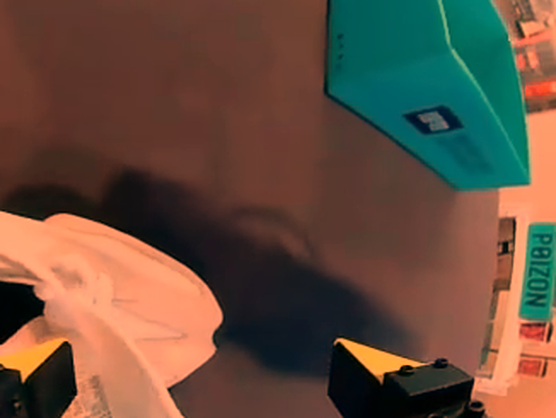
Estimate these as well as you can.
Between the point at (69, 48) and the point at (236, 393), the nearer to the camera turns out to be the point at (69, 48).
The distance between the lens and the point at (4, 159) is 17 cm.
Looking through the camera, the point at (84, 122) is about 20 cm away.
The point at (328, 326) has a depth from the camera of 34 cm.
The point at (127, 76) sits 22 cm from the camera.
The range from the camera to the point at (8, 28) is 16 cm.
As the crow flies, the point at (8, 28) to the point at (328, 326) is 37 cm.
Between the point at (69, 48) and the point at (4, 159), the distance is 9 cm.
